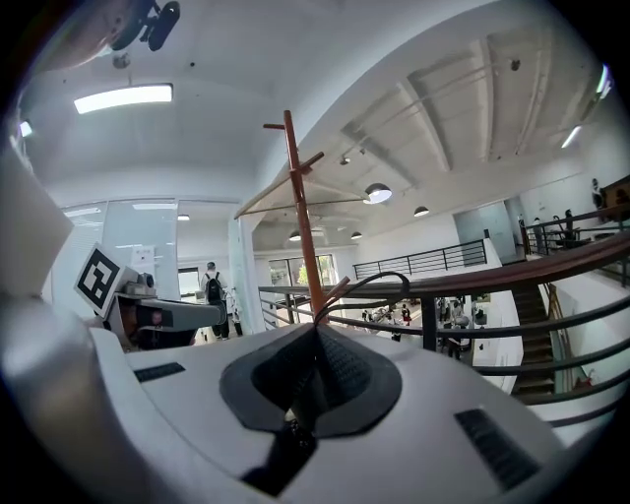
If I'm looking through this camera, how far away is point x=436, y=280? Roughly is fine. 49 centimeters
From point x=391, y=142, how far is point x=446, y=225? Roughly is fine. 355 centimeters
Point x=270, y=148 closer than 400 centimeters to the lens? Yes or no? yes
